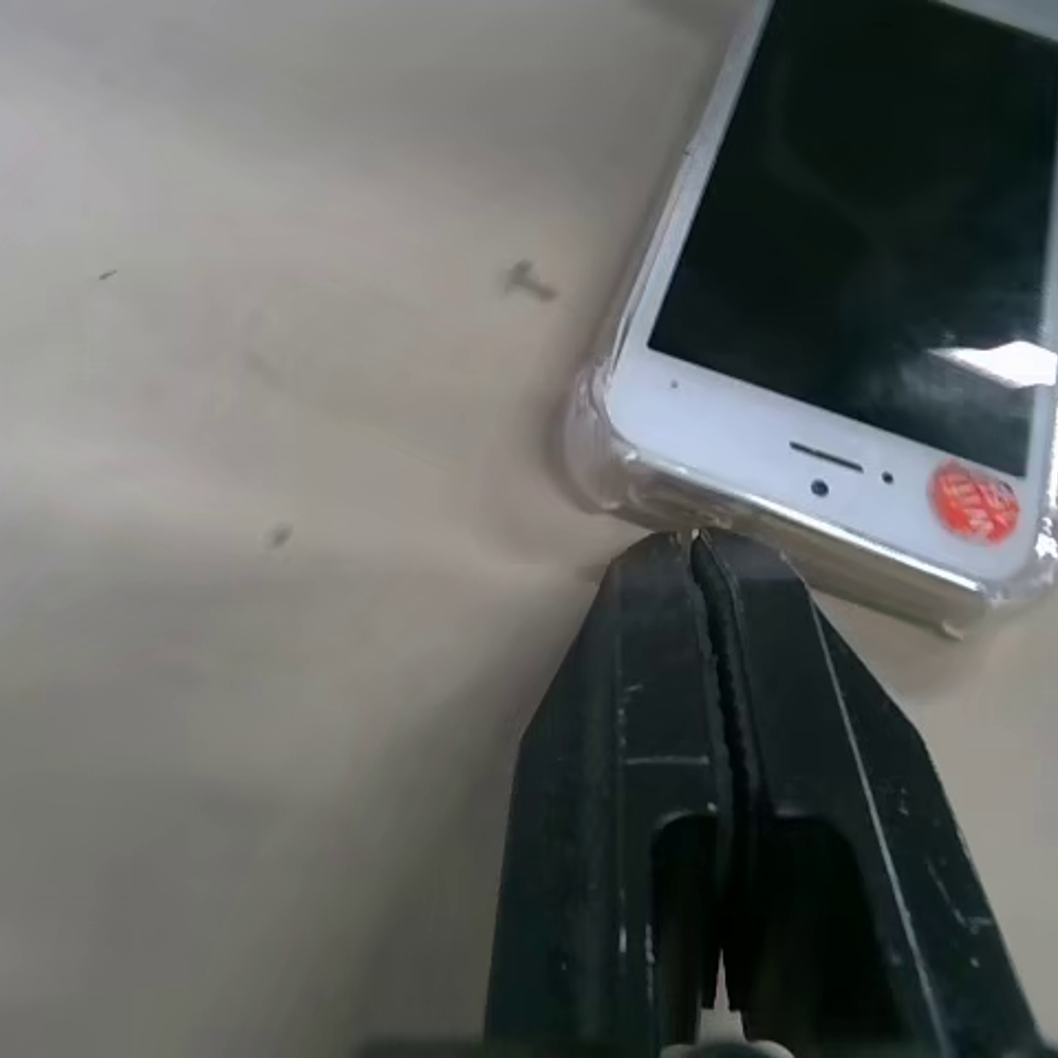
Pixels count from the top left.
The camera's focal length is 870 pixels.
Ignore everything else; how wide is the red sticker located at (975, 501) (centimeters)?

About 1.1 cm.

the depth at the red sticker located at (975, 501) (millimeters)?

About 106 mm.

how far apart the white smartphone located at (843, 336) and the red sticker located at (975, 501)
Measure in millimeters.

About 27 mm.

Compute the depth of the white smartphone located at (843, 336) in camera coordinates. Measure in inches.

About 4.4 in.

